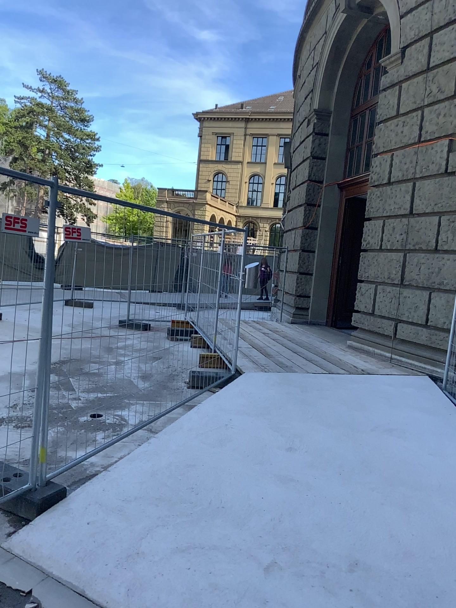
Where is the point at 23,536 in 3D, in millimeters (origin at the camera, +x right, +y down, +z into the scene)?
(-1062, 1250, 2637)

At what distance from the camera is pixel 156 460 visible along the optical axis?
358 centimetres

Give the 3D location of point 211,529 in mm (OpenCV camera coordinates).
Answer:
(-88, 1299, 2824)

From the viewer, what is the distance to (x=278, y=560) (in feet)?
8.54

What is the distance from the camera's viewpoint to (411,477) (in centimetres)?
358

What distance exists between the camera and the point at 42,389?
301cm

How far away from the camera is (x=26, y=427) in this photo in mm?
4199

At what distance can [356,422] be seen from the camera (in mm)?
4559

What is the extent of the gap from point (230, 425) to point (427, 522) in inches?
70.2

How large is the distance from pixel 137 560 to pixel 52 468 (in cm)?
124

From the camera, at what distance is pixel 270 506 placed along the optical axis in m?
3.10

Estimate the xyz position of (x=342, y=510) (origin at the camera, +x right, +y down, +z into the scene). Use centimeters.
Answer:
(70, 130, 309)

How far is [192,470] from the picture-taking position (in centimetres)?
347

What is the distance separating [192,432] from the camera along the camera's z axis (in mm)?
4137
